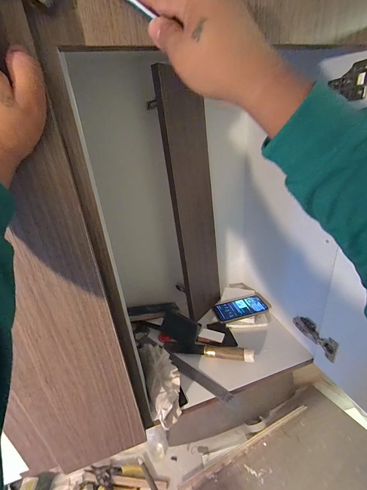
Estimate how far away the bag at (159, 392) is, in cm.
54.3
